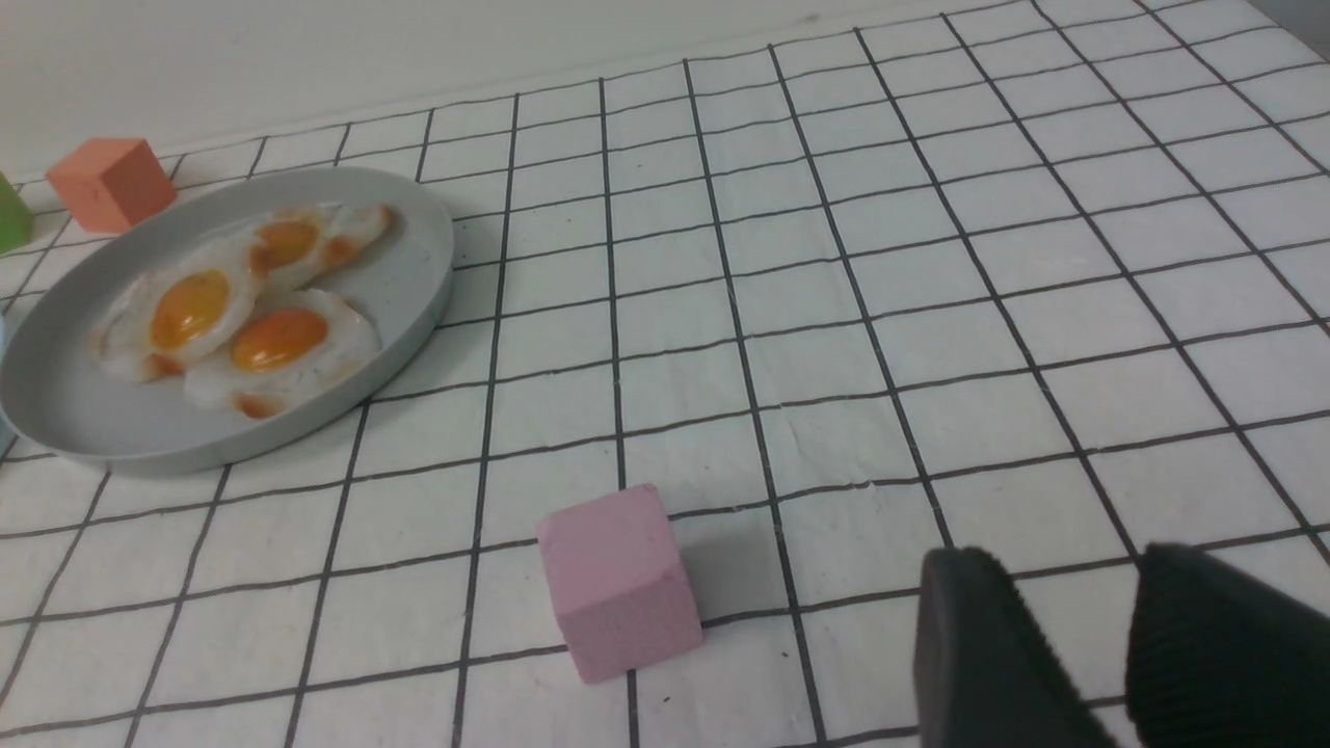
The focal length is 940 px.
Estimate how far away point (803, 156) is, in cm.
43.9
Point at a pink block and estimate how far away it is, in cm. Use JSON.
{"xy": [626, 609], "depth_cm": 24.3}
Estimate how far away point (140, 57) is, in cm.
51.5
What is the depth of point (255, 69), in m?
0.525
